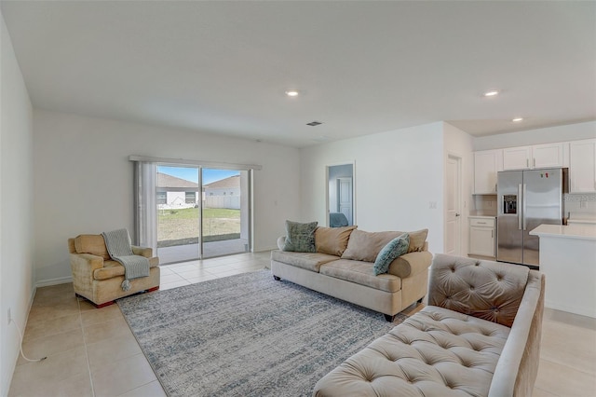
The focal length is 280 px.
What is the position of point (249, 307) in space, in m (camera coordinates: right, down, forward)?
(-0.58, 1.28, 3.33)

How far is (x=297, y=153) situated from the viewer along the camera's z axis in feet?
24.9

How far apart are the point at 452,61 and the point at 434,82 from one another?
49 cm

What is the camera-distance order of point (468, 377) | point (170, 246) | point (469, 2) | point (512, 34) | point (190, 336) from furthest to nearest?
1. point (170, 246)
2. point (190, 336)
3. point (512, 34)
4. point (469, 2)
5. point (468, 377)

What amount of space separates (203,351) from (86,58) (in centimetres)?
286

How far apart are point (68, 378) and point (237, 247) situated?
4593 mm

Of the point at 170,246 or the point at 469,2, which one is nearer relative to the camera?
the point at 469,2

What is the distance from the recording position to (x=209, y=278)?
4500 mm

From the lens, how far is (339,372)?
1.38 m

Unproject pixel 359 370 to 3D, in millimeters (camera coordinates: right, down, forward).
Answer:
(307, 851, 1396)

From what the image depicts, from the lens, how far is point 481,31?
2191mm

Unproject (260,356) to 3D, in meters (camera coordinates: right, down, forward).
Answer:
(-0.31, 1.30, 2.32)

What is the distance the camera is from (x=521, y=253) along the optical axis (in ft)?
16.8

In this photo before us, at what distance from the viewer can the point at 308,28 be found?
2.15 m

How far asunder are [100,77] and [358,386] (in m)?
3.68

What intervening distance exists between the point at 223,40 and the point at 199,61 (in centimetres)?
49

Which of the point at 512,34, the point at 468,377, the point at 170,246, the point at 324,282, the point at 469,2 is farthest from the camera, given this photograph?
the point at 170,246

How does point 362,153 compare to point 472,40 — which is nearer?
point 472,40

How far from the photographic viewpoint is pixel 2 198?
1.94 meters

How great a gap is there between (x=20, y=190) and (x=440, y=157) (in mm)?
5653

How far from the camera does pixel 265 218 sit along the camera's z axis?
687cm

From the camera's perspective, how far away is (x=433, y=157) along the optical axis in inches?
196
